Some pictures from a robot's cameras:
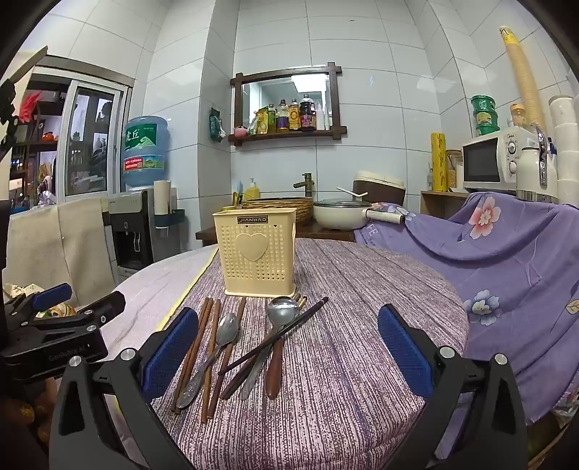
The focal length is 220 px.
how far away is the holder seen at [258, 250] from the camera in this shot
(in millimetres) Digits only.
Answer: 373
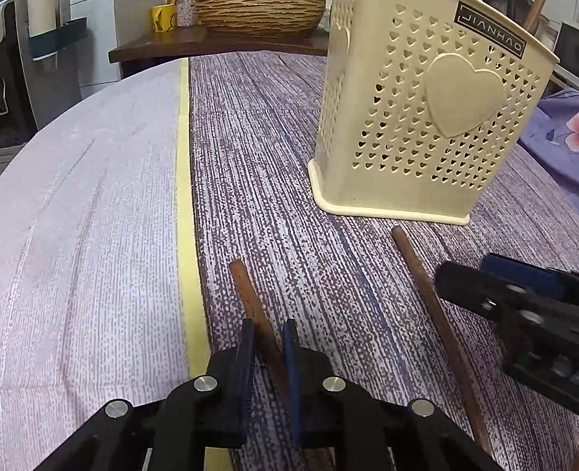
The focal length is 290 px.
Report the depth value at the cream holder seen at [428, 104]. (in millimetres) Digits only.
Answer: 131
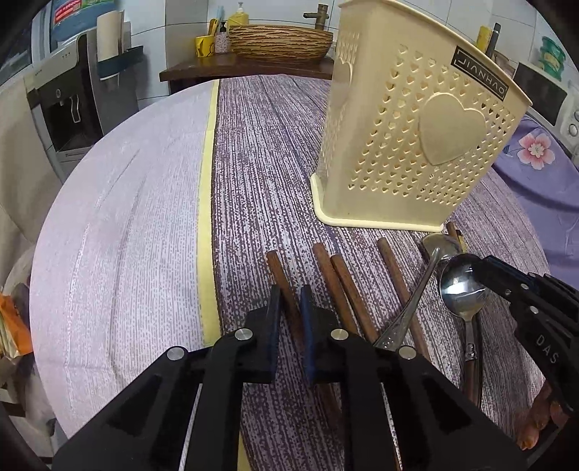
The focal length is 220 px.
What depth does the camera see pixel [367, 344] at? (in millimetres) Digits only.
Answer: 70
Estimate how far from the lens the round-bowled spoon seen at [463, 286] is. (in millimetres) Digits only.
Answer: 125
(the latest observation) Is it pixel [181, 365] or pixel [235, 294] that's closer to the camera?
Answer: pixel [181, 365]
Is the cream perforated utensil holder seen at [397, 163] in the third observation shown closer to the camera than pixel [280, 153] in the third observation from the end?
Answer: Yes
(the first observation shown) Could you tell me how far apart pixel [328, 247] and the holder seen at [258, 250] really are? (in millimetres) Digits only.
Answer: 386
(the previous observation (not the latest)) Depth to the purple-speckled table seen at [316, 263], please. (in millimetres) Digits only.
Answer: 159
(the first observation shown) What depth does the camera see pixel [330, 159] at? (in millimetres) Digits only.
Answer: 1317
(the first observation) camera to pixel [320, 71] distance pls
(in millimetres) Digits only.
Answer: 1132
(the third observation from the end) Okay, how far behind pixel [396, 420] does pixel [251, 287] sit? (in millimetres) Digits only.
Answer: 267
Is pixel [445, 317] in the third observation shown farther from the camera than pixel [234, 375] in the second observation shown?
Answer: Yes
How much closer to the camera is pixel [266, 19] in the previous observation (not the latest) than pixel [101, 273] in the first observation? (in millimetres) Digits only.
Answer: 308
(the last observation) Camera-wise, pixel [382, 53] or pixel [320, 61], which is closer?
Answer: pixel [382, 53]
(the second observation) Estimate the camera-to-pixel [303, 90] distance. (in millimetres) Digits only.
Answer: 348
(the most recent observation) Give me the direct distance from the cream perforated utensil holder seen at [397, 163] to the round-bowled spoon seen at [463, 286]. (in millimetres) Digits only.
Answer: 103
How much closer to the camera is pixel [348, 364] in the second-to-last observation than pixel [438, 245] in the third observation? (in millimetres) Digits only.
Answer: 39
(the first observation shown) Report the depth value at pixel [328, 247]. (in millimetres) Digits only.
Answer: 715
